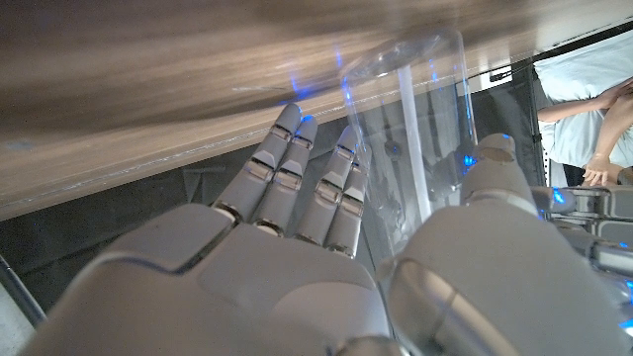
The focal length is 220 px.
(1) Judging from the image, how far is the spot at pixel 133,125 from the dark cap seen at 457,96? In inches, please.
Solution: There isn't a dark cap in this view.
